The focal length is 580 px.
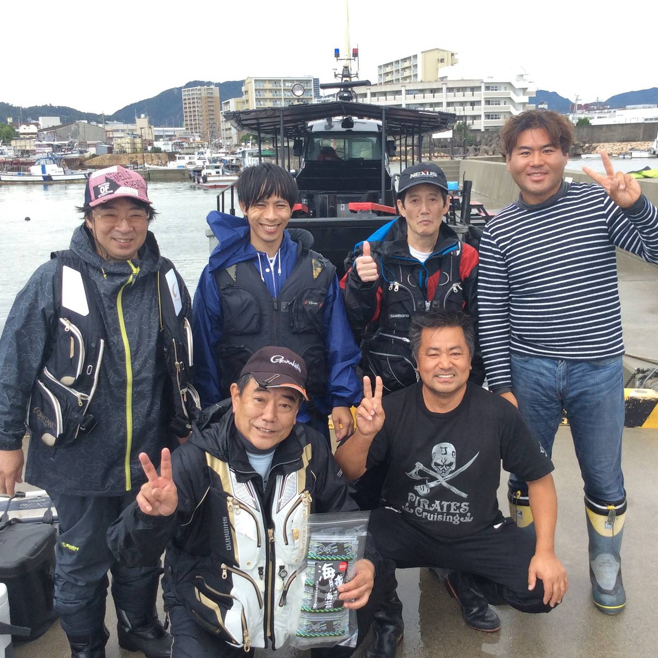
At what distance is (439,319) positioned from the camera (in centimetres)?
224

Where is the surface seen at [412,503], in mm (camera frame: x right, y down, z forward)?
(338, 704, 2340)

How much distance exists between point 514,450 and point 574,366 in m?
0.42

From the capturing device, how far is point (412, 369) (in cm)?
263

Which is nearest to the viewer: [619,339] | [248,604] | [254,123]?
[248,604]

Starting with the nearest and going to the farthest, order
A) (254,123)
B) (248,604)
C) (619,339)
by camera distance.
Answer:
(248,604)
(619,339)
(254,123)

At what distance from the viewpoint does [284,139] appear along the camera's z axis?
8.41 metres

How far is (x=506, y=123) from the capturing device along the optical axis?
2.36 m

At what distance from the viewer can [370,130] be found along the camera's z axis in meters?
8.09

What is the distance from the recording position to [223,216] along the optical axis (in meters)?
2.59

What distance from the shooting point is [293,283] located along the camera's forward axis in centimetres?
252

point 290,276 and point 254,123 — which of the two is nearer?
point 290,276

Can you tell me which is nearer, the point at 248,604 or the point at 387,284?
the point at 248,604

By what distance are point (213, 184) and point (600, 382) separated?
45561mm

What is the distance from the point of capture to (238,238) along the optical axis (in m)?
2.57

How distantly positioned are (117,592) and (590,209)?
2.39 meters

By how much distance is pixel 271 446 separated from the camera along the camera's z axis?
198 cm

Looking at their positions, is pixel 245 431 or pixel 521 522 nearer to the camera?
pixel 245 431

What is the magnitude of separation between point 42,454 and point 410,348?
1.52m

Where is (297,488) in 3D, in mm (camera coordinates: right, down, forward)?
(-107, 544, 1974)

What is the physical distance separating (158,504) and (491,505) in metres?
1.33

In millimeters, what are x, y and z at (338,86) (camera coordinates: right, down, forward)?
(112, -2971, 7074)

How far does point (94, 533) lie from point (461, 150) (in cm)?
4870
